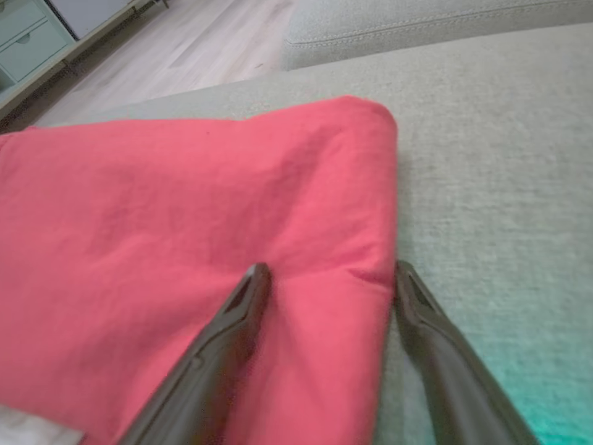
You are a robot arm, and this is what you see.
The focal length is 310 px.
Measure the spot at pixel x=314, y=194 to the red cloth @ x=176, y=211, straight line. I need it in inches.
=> approximately 2.0 inches
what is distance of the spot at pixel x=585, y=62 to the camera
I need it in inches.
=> approximately 5.7 inches
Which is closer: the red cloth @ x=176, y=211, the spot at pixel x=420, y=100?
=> the red cloth @ x=176, y=211
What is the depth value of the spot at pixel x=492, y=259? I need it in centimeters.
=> approximately 8.9 centimeters
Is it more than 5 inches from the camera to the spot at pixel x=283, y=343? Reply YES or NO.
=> NO
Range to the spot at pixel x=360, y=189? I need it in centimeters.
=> approximately 10.1 centimeters
